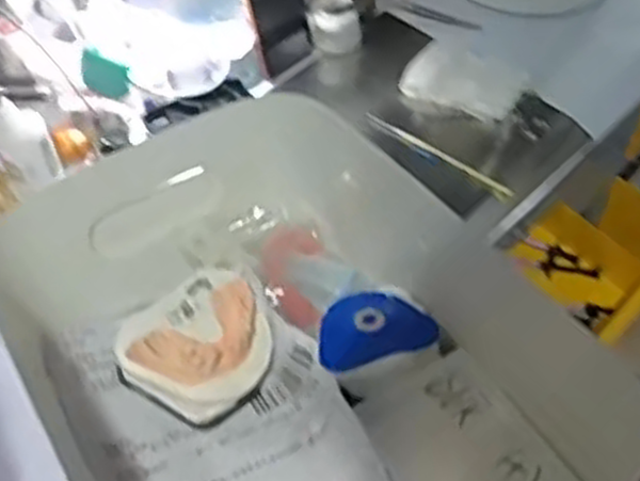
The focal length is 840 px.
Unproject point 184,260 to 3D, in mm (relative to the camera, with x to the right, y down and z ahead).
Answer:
(-79, 12, 501)

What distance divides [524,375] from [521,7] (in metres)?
0.69

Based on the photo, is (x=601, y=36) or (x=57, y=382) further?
(x=601, y=36)

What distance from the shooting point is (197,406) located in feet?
1.44

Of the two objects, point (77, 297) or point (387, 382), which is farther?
point (77, 297)

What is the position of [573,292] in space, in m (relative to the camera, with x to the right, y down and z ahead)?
(0.304, 0.063, 0.996)

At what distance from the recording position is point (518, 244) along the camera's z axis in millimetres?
993

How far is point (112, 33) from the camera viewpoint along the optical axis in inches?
35.55

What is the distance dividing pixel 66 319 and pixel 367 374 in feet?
0.57

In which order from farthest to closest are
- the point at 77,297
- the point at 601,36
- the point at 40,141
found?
1. the point at 601,36
2. the point at 40,141
3. the point at 77,297

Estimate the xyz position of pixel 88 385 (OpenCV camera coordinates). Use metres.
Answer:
(-0.126, 0.079, 0.466)

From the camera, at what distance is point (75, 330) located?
48.5 cm

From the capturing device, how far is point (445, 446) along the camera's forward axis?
1.292ft

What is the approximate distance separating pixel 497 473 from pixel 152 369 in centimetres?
17.8

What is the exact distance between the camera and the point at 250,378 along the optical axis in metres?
0.45

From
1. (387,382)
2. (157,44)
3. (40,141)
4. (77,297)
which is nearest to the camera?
(387,382)

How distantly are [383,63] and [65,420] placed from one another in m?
0.65

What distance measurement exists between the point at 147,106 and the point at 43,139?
0.14 meters

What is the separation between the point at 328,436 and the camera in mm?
442

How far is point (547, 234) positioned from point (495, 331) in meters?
0.63

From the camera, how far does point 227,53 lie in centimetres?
90.4

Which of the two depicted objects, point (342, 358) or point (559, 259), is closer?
point (342, 358)

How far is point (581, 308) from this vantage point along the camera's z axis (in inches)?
37.40
